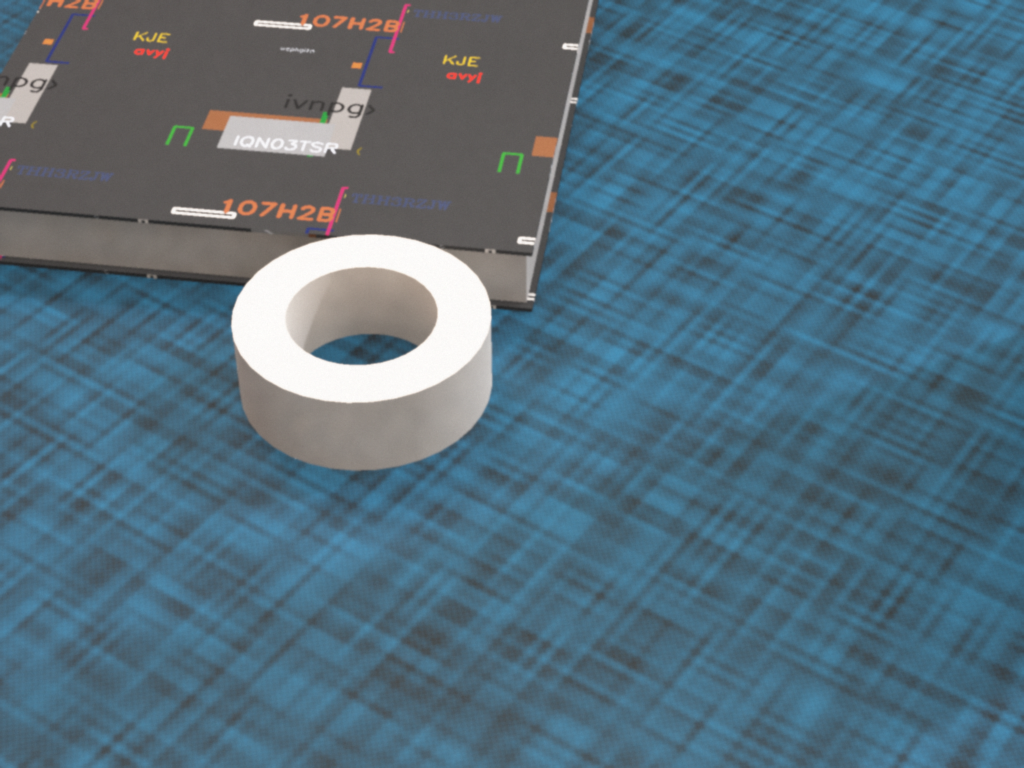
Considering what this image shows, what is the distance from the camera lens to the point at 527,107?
490 mm

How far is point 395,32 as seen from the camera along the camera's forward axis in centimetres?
51.4

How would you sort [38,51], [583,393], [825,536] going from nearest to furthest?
[825,536], [583,393], [38,51]

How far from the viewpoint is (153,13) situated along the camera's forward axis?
52.1cm

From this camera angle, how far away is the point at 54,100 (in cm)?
49.3

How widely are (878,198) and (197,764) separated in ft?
0.720

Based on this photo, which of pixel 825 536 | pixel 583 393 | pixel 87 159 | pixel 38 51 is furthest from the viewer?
pixel 38 51

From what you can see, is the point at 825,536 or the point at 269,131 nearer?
the point at 825,536

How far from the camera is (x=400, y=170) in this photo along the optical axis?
47.1cm

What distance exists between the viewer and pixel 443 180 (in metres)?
0.468

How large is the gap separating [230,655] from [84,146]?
0.148m

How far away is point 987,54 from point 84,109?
23.1cm

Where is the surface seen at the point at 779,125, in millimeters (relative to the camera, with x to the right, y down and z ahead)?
(67, -64, 513)

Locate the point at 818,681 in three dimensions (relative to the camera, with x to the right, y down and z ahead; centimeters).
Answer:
(5.7, 5.5, 38.1)

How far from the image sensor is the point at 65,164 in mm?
474

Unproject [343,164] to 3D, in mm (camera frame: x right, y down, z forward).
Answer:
(-39, -50, 473)

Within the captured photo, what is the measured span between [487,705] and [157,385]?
11.3 centimetres

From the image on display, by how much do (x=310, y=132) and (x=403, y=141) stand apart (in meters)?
0.022

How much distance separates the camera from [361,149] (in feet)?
1.566

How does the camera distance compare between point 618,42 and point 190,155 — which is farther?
point 618,42

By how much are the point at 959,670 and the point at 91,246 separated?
215 mm

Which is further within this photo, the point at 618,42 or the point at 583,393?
the point at 618,42

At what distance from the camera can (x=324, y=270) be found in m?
0.441
